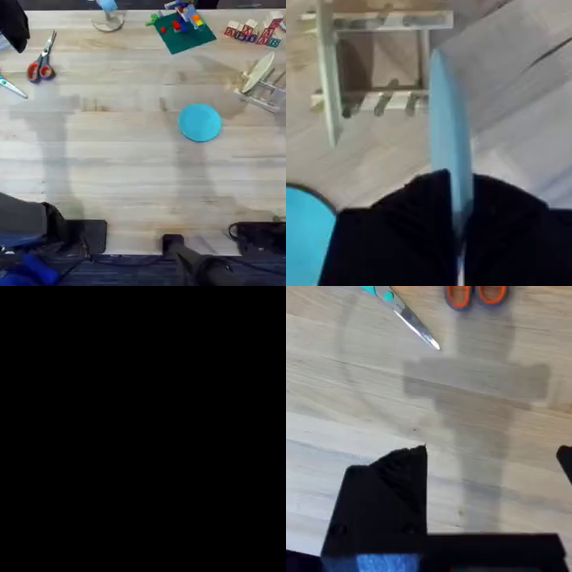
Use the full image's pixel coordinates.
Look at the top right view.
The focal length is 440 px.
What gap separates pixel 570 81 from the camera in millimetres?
405

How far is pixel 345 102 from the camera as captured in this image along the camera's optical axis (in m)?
0.39

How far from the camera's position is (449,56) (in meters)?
0.40

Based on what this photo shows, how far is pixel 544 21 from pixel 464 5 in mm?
74

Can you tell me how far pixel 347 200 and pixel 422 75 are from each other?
144 millimetres

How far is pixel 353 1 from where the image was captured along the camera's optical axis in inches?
15.02

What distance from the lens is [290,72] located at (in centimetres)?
39.7

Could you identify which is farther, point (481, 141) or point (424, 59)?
point (481, 141)

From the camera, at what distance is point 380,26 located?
1.225 feet

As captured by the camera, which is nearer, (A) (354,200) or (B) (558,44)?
(B) (558,44)

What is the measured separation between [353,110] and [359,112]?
0.01 metres

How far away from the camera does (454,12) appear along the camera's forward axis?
38.6cm

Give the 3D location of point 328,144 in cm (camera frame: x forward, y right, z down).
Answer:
(41.7, -9.4, 0.2)

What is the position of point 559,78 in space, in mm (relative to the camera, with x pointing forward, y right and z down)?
(404, 123, -61)

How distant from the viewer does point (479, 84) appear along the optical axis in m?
0.40

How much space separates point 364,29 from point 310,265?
24.0cm
